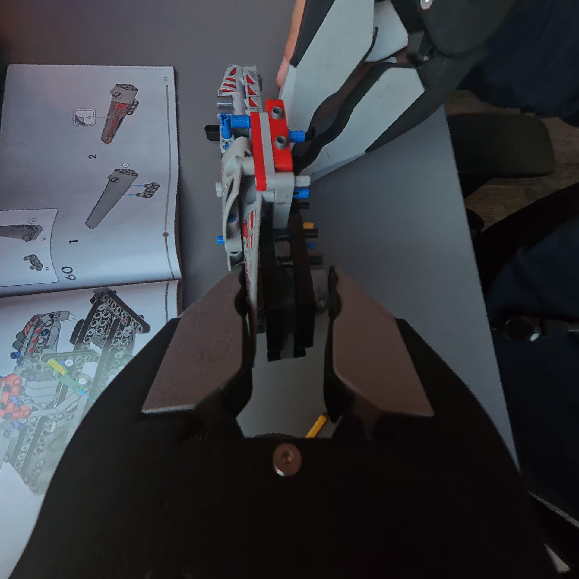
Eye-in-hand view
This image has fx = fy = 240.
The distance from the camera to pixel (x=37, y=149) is 182 millimeters.
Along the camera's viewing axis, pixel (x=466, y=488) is 49 millimeters out.
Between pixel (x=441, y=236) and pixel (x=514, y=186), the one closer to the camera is pixel (x=441, y=236).
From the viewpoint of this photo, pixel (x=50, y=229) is 160 millimeters away.
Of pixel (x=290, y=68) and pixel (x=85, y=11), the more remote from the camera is pixel (x=85, y=11).
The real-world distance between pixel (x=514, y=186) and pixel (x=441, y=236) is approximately 1404 millimeters.
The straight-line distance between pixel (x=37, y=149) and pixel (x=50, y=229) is 76 millimeters.
